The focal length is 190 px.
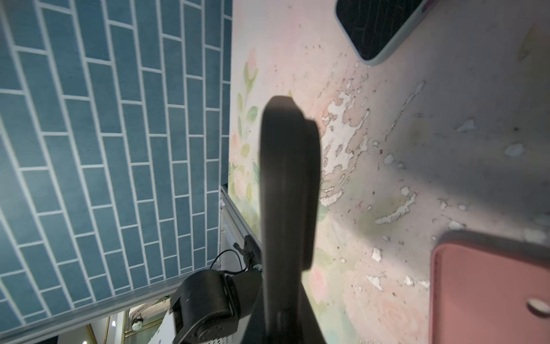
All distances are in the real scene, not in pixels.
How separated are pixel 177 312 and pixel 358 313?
0.787 feet

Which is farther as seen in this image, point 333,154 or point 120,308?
point 120,308

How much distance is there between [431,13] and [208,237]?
0.658 meters

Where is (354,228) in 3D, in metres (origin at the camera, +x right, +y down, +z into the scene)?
(0.071, 0.044, 0.185)

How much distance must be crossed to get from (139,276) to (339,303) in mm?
590

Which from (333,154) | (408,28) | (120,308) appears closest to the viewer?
(408,28)

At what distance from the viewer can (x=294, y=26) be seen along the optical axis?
0.763 ft

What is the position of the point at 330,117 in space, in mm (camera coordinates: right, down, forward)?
(52, -59, 197)

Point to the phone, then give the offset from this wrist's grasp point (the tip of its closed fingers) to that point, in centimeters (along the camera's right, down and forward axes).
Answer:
[377,23], offset (7.1, -15.6, 4.5)

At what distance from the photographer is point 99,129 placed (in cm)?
38.8

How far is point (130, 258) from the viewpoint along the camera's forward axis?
1.701 feet

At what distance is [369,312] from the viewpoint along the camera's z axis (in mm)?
181

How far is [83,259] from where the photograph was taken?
0.460m

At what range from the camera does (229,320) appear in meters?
0.264

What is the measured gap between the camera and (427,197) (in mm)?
133

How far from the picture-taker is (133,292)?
0.555m

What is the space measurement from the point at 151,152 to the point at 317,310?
0.457m

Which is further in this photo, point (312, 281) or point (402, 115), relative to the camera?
point (312, 281)
